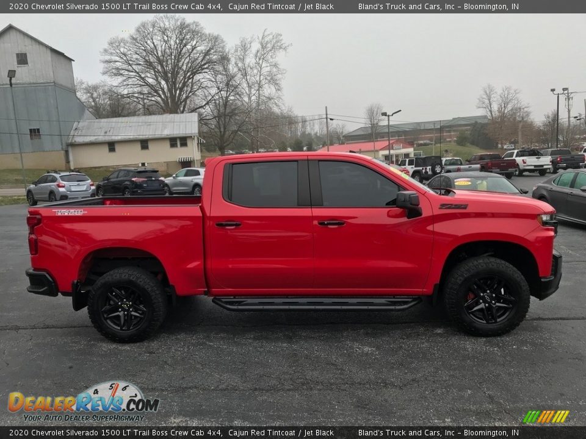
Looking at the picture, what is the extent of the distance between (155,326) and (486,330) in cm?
336

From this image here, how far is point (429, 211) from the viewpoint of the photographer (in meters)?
4.04

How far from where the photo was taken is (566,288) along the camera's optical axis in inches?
228

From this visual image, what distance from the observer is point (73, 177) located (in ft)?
66.4

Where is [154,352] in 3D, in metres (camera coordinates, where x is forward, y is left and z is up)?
(4.14, 1.38, -1.32)

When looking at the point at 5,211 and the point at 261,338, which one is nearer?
the point at 261,338

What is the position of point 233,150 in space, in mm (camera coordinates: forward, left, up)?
(60688, 8690, 10027)

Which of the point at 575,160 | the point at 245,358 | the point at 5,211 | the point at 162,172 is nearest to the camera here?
the point at 245,358

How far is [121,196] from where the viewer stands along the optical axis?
5395 millimetres

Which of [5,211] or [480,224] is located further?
[5,211]

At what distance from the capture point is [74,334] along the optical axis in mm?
4668

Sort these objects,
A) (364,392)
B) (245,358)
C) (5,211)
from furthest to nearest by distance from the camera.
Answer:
(5,211), (245,358), (364,392)

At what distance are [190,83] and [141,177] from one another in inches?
1569

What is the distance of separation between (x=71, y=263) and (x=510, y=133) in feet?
277

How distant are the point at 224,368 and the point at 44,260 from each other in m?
2.24

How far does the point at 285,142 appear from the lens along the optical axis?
225 feet

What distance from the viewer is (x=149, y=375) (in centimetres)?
367

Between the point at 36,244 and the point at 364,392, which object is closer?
the point at 364,392

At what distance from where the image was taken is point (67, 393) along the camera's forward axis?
3410mm

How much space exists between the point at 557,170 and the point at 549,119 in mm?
59580

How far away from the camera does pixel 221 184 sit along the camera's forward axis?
14.0ft

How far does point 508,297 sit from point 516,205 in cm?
92

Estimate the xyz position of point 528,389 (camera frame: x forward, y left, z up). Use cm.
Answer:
(329, -186, -135)
